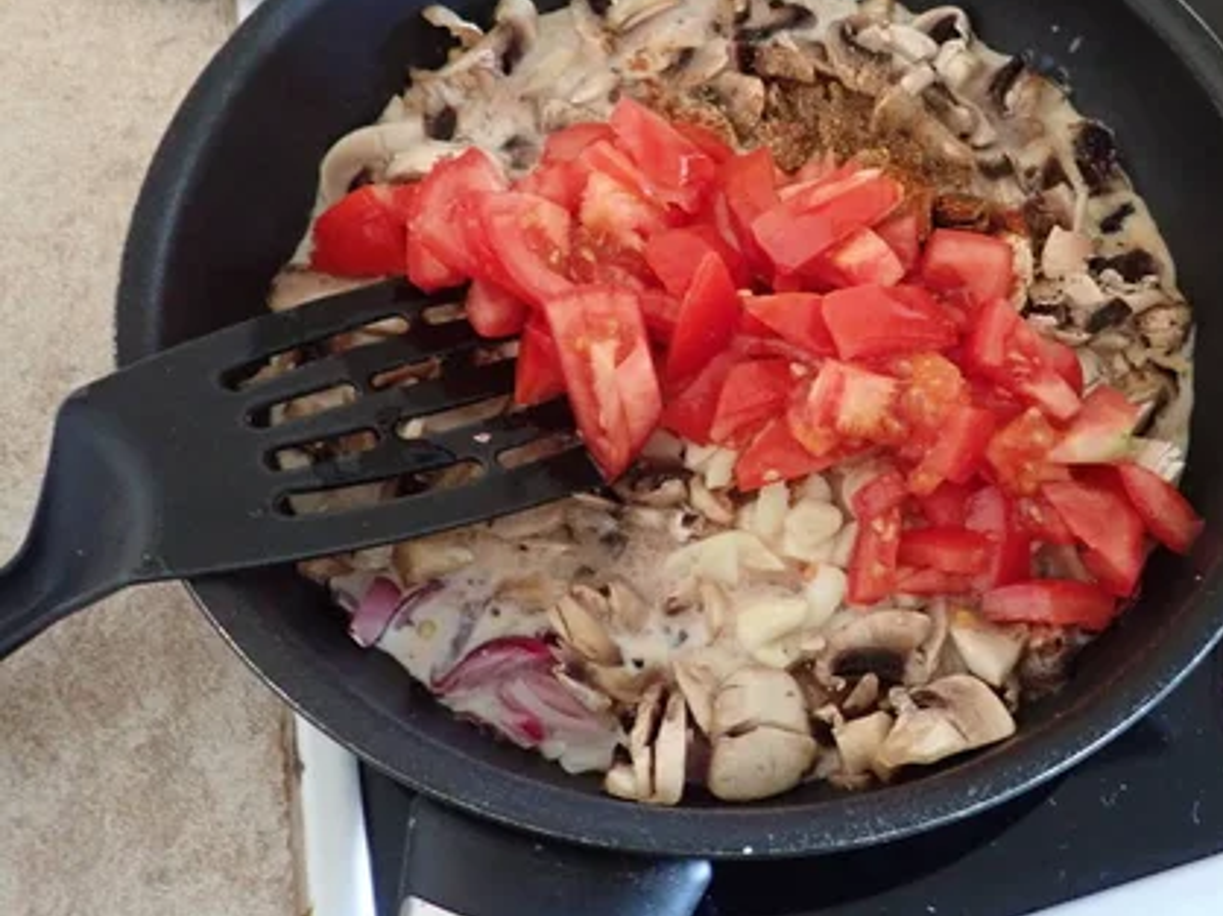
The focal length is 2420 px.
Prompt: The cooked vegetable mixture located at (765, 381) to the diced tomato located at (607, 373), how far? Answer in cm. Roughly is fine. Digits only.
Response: 4

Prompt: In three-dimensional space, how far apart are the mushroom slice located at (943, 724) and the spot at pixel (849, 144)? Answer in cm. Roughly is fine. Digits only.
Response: 17

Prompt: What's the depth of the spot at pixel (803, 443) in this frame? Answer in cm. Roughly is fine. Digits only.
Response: 58

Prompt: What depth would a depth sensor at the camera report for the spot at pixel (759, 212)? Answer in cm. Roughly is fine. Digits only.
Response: 60

